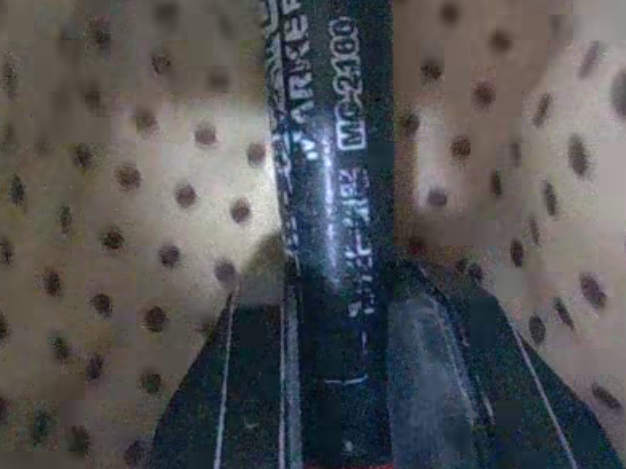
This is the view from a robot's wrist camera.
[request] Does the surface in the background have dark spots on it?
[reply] Yes, it does
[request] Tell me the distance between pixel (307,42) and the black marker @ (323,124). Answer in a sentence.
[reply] The distance separating pixel (307,42) and the black marker @ (323,124) is roughly 0.011 m.
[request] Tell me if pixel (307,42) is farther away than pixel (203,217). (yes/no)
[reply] No
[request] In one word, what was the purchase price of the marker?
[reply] Unknown
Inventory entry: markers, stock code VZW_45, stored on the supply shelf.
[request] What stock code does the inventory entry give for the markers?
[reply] The stock code for the markers is VZW_45.
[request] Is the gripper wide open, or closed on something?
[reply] Closed on something
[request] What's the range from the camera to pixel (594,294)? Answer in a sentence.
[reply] The depth of pixel (594,294) is 0.089 m.
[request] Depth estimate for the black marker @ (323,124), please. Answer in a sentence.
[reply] The camera is separated from the black marker @ (323,124) by 0.087 m.
